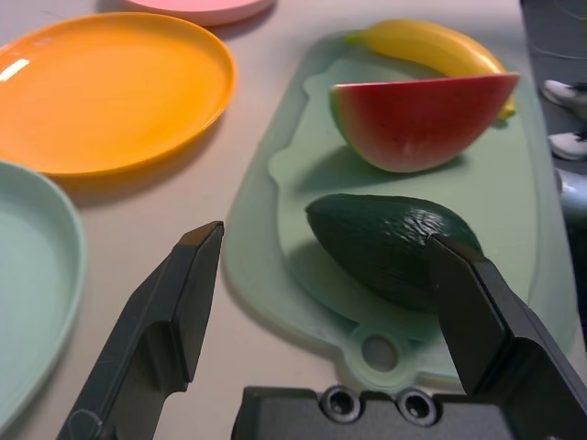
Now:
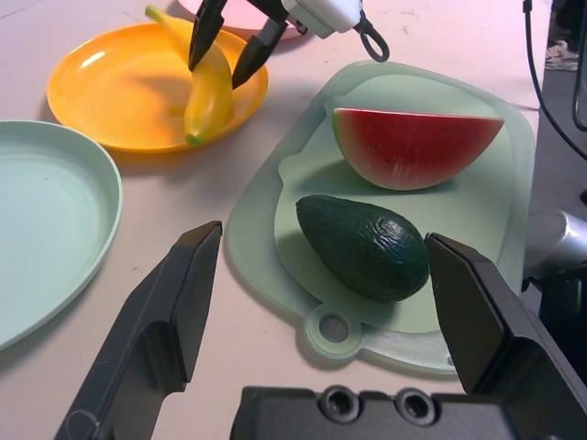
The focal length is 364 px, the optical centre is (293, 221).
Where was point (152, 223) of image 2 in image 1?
[129, 261]
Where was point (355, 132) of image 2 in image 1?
[358, 112]
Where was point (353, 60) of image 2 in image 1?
[323, 33]
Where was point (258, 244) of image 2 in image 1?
[264, 264]
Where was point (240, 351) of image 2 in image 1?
hidden
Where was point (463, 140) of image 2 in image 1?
[479, 104]
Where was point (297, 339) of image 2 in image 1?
[339, 375]
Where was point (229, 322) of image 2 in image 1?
[251, 370]
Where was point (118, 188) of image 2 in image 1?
[75, 226]
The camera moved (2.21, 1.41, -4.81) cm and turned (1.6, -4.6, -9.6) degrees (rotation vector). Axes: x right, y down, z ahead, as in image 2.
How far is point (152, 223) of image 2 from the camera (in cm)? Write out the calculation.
Match in image 1: (129, 261)
Lens distortion: small
Corrected for the turn = (129, 261) rotated by (-1.6, 4.6, 9.6) degrees = (158, 245)
Parallax in y = 245 - 223 = 22 px
Pixels from centre = 245 - 221 = 24 px
Depth = (focal length * move down - pixels from centre * move ahead) / parallax = (364 * 1.41 - 24 * (-4.81)) / 22 = (513.24 - (-115.44)) / 22 = 628.68 / 22 = 28.6 cm
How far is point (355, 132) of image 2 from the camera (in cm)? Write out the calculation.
Match in image 1: (358, 112)
Lens distortion: small
Corrected for the turn = (358, 112) rotated by (-1.6, 4.6, 9.6) degrees = (405, 136)
Parallax in x = 405 - 355 = 50 px
Pixels from centre = 405 - 293 = 112 px
Depth = (focal length * move right - pixels from centre * move ahead) / parallax = (364 * 2.21 - 112 * (-4.81)) / 50 = (804.44 - (-538.72)) / 50 = 1343.16 / 50 = 26.9 cm
